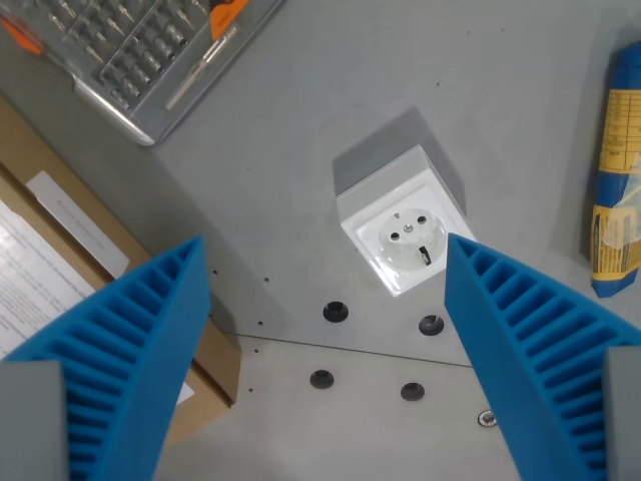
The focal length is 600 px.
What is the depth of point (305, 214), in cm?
40.1
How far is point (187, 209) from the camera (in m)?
0.399
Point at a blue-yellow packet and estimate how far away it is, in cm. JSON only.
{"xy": [615, 246], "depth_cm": 37.4}
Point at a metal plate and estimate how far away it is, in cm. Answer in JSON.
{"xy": [287, 430], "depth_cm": 48.3}
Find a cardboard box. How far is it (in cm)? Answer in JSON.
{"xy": [70, 256], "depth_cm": 34.7}
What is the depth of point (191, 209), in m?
0.399
